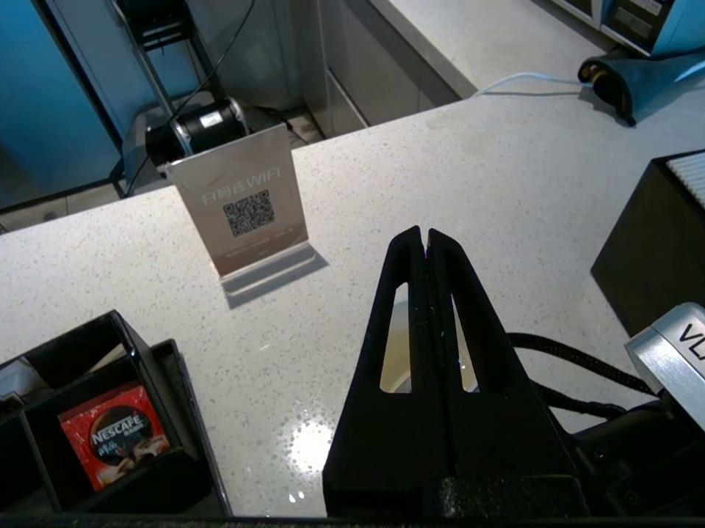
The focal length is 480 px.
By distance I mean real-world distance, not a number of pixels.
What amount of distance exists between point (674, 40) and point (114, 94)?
167.3 centimetres

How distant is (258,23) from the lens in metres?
1.701

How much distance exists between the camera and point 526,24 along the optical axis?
2.621 feet

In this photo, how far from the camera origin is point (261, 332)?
1.551 feet

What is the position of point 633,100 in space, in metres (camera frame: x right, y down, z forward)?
(0.374, -0.219, 0.610)

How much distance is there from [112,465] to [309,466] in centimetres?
14.9

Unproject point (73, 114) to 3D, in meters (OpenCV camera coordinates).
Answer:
(-0.933, -0.501, 1.658)

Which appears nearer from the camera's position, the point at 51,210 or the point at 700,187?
the point at 700,187

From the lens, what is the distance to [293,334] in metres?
0.470

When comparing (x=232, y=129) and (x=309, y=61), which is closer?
(x=232, y=129)

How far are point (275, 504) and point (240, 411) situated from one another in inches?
3.41

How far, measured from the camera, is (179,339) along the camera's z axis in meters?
0.474

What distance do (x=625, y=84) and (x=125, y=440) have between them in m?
0.687

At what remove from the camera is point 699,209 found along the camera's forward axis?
1.090 ft

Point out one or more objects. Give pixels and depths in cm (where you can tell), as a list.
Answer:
- cup (394, 347)
- QR sign (243, 209): 45.1 cm

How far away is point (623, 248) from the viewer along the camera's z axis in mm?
423

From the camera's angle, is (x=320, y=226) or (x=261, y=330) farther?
(x=320, y=226)

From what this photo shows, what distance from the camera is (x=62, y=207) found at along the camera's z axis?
6.000 ft
